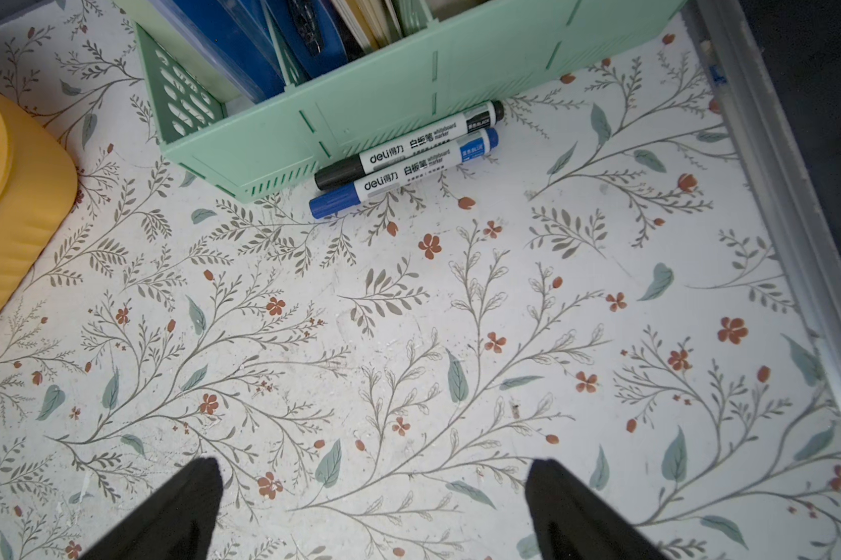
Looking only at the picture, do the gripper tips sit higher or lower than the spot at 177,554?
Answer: higher
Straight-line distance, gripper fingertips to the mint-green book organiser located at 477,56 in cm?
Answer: around 21.3 centimeters
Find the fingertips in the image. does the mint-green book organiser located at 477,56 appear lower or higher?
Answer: higher
